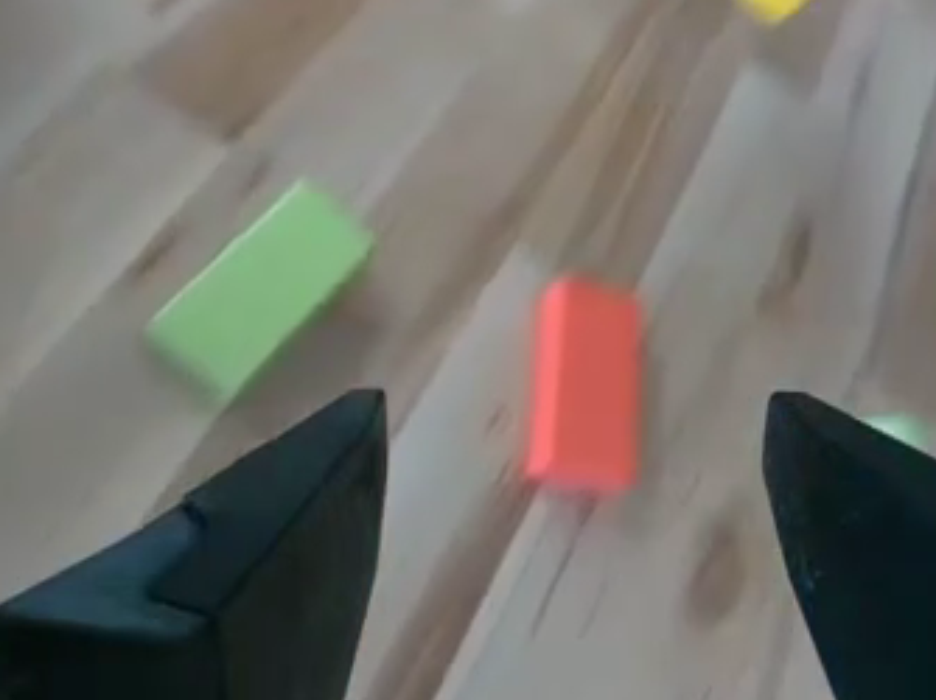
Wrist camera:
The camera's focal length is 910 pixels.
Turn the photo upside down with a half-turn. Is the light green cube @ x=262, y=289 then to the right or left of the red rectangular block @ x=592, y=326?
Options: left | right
right
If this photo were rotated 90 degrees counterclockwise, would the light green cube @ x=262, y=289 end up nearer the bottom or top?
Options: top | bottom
bottom
